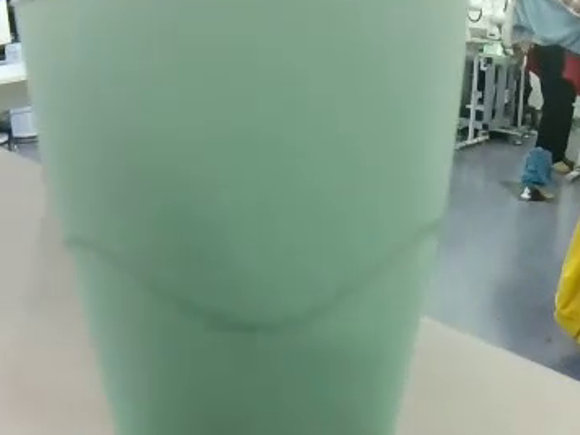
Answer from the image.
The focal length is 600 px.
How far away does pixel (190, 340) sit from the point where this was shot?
8.7cm
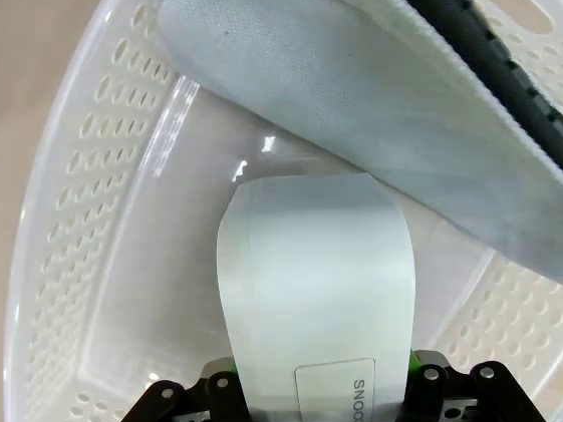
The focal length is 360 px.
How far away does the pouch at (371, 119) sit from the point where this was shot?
10.7cm
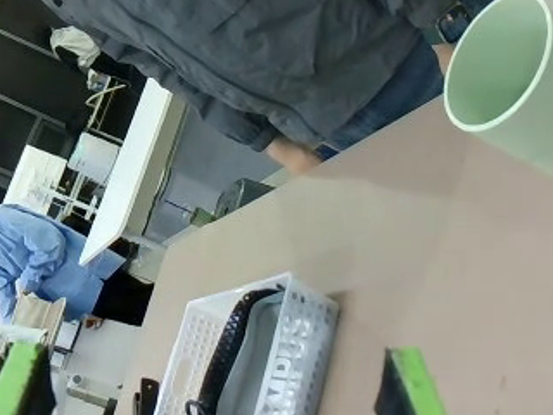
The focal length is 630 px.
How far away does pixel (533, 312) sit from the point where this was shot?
46.8cm
